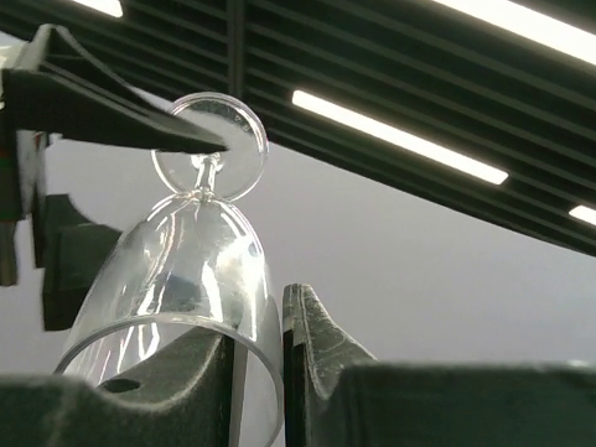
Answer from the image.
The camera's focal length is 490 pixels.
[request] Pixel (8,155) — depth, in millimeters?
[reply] 187 millimeters
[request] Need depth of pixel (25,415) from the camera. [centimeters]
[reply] 3.1 centimeters
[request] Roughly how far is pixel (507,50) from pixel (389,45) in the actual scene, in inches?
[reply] 17.8 inches
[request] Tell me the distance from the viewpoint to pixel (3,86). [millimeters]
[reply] 176 millimeters
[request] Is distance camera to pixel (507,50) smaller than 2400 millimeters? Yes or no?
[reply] yes
